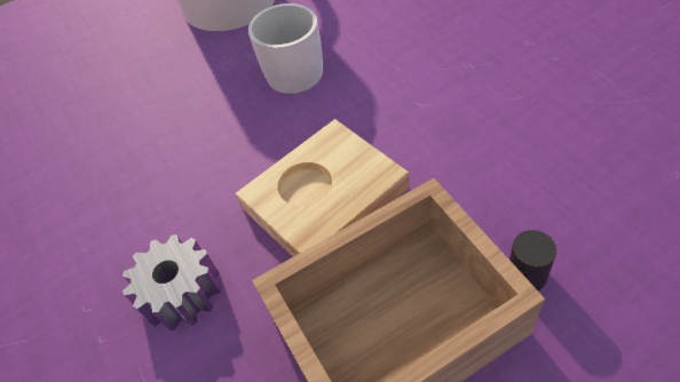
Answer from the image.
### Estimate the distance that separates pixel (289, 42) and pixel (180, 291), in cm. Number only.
18.6

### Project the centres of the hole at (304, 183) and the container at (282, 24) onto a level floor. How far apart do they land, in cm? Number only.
10.4

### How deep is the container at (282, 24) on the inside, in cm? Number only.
3.4

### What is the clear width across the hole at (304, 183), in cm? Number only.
2.9

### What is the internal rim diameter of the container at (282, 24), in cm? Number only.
3.7

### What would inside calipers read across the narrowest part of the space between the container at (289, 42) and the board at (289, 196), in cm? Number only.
4.4

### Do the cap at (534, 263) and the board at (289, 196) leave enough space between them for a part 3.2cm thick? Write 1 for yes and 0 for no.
1

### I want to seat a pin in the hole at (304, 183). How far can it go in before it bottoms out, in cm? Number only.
0.7

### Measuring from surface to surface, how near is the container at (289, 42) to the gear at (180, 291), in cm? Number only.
12.1

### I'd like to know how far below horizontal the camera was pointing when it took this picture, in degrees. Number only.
53

